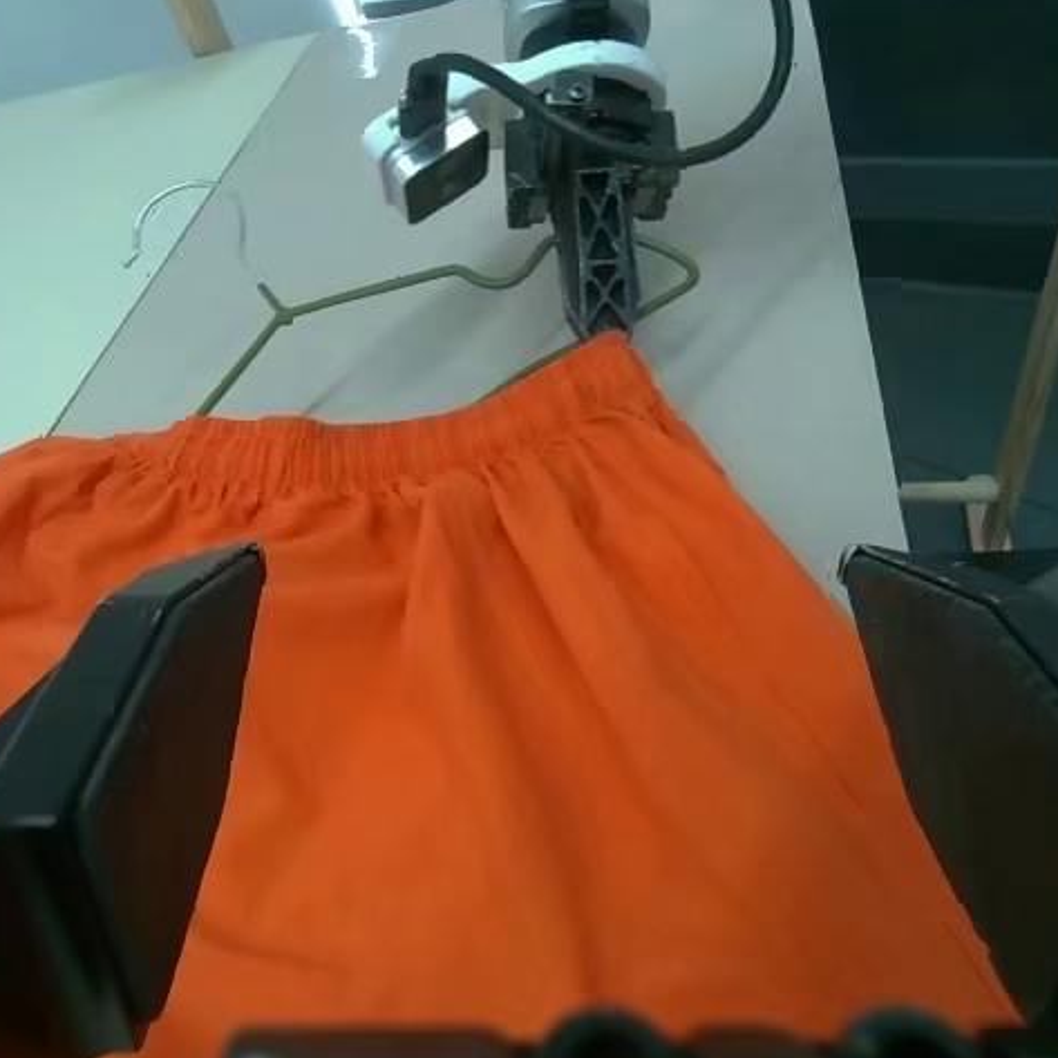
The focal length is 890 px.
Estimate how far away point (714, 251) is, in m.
0.394
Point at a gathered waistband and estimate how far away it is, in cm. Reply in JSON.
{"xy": [598, 381], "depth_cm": 31.8}
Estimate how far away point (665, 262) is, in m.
0.397
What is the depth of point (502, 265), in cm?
42.8
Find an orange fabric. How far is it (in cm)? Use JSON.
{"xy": [564, 761], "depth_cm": 24.5}
